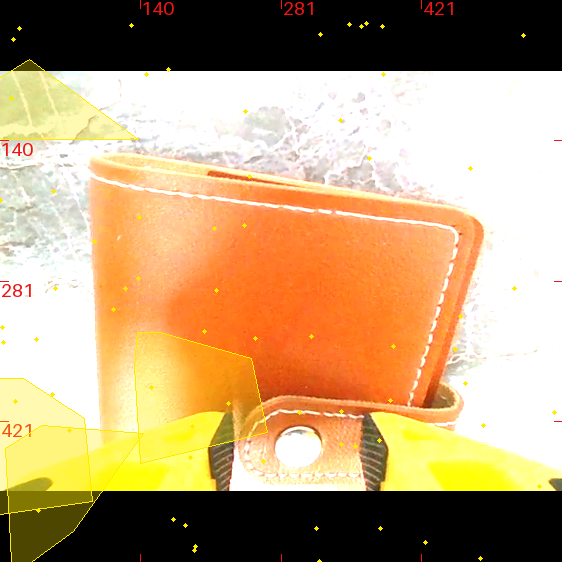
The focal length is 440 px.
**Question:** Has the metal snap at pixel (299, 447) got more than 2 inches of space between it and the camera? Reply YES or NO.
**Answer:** YES

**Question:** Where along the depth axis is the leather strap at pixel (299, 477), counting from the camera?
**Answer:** 3.6 inches

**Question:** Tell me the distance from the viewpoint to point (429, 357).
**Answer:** 3.4 inches

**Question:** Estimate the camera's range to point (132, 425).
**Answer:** 3.8 inches

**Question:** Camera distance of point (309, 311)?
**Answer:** 3.2 inches

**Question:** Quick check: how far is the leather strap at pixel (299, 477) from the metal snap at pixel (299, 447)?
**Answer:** 0.3 inches

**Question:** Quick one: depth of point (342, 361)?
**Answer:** 3.4 inches

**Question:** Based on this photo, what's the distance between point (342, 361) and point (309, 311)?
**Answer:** 0.5 inches

